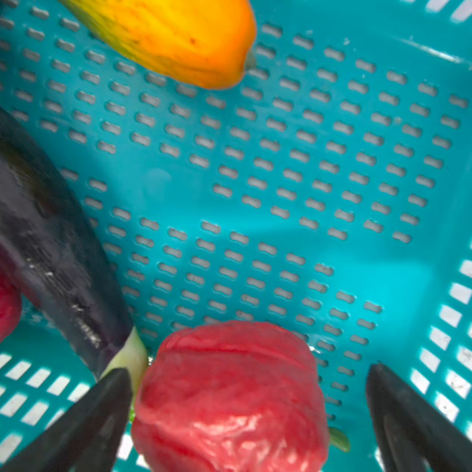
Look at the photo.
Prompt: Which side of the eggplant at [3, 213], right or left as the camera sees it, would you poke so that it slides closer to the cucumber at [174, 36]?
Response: Left.

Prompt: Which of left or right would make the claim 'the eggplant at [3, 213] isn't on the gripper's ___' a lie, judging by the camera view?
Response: Left.

